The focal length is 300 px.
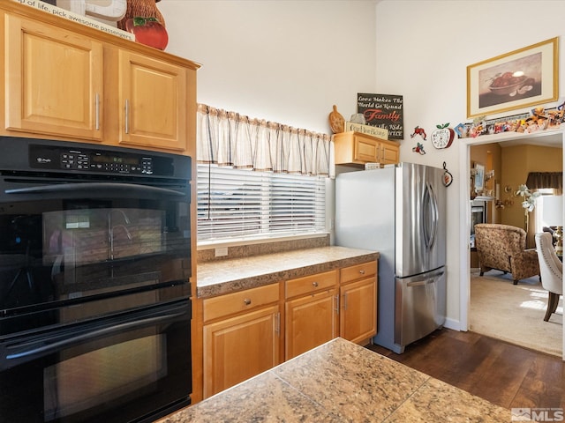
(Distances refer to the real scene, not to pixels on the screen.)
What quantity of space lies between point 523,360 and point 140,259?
3.34 metres

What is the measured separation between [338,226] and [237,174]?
4.49ft

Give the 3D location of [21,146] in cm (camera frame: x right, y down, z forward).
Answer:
(-107, -27, 123)

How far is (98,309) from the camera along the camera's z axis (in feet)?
4.53

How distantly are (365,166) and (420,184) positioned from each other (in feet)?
2.20

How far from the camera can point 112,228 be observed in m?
1.42

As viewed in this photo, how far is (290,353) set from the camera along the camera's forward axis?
2.20m

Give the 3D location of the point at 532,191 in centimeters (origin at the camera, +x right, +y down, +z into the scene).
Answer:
(616, -49, 740)

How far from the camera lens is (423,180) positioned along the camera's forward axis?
3.00m

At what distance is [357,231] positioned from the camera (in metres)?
3.20

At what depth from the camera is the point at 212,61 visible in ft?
8.15

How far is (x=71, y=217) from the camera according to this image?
1316mm

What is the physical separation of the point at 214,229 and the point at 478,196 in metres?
6.10

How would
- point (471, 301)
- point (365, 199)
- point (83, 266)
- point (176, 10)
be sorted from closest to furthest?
point (83, 266) → point (176, 10) → point (365, 199) → point (471, 301)

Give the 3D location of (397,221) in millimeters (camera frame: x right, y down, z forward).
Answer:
(1088, 96, 2836)

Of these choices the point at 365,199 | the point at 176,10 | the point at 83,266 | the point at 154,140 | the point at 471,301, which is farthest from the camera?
the point at 471,301

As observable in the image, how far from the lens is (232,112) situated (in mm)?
2529

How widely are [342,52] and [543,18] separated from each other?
1.91m

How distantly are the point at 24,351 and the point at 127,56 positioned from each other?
1410 mm

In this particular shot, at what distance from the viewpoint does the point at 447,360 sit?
2734mm

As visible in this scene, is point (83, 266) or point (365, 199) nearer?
point (83, 266)

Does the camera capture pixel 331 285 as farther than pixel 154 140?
Yes

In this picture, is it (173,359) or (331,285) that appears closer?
(173,359)
